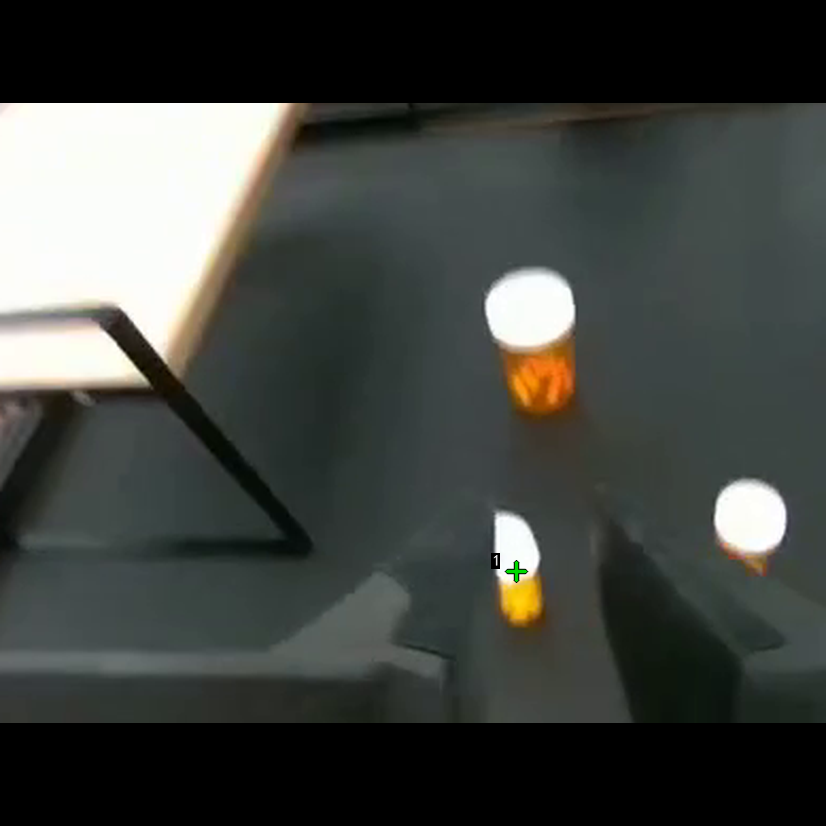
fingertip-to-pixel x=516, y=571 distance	7 in
